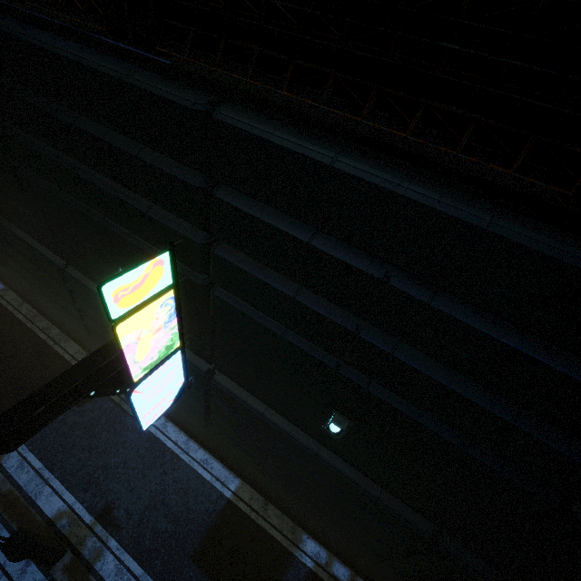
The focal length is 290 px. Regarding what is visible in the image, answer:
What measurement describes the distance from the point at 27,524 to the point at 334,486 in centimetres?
981

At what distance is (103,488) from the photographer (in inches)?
394

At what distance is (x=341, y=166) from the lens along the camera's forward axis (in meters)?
2.87

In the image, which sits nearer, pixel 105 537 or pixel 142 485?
pixel 105 537

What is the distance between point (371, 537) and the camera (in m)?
7.26

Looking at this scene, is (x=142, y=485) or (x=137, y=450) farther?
(x=137, y=450)

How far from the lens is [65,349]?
13320 mm

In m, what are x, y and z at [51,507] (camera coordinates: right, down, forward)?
(-7.77, 7.03, 9.44)

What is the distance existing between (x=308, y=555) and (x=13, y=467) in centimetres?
1050

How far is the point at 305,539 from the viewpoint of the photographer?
1005cm

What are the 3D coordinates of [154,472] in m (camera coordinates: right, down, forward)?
(-4.96, 6.65, 10.62)

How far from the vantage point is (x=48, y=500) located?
31.3 feet

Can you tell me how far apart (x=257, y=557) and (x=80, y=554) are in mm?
5394

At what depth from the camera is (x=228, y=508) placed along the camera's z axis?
1026 centimetres

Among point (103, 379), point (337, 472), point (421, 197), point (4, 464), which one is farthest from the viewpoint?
point (4, 464)

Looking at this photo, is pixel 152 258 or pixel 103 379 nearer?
pixel 152 258

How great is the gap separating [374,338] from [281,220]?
6.42ft

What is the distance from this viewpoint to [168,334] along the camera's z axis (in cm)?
582

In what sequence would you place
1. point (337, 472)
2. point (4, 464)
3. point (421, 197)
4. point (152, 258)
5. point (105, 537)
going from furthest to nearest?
point (4, 464) → point (105, 537) → point (337, 472) → point (152, 258) → point (421, 197)

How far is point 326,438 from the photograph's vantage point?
628 centimetres

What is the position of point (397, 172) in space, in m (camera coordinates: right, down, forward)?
(1.04, -1.15, 2.84)

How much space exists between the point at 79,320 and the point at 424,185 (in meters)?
12.6

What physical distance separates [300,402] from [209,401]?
3.98 m
